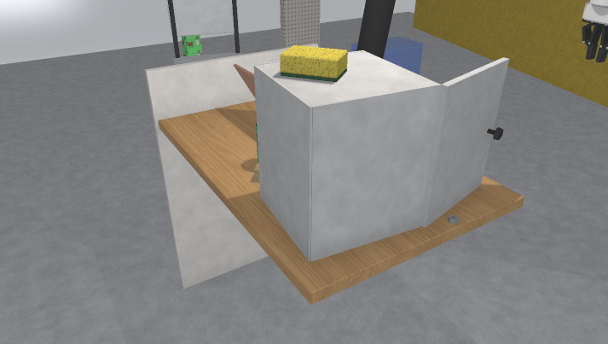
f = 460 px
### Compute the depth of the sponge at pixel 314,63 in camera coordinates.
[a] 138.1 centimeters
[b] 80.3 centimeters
b

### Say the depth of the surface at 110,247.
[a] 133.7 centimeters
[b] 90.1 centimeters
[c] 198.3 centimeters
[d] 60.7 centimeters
c

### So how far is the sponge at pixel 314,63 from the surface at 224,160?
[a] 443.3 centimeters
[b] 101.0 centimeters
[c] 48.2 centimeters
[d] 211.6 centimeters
c

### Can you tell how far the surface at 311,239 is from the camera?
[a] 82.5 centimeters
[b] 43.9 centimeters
a

